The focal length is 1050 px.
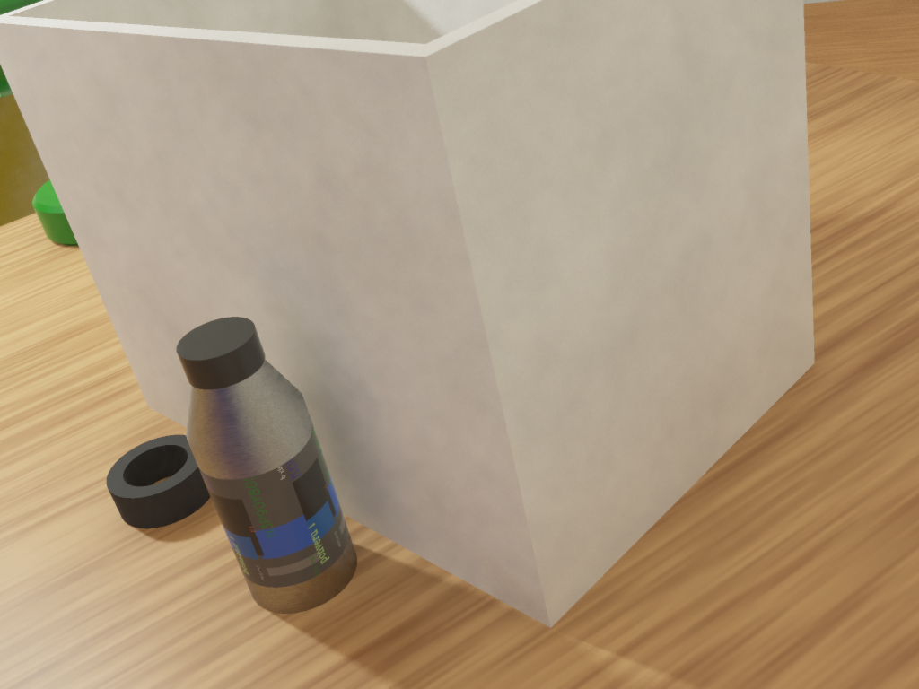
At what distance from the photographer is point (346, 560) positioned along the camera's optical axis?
1.425ft

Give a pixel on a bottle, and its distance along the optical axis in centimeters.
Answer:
[264,469], 39.2 centimeters

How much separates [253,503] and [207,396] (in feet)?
0.151

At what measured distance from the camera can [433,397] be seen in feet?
1.210

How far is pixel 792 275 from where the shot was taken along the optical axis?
46.5cm

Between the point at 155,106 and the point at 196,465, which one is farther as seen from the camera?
the point at 196,465

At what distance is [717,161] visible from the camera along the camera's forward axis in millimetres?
398

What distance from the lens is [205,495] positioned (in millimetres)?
504

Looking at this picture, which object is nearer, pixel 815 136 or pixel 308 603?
pixel 308 603

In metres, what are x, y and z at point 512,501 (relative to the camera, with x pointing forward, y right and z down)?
(0.367, 0.018, 0.055)

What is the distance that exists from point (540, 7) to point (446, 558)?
222 mm

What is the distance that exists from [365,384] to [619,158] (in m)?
0.128

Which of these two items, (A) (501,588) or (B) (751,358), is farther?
(B) (751,358)

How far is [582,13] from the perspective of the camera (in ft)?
1.060

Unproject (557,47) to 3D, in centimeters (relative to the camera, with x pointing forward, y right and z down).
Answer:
(31.9, 3.0, -9.1)

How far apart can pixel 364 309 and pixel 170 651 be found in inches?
6.65

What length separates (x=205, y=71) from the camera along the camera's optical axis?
366mm

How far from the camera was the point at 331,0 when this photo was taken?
605 mm
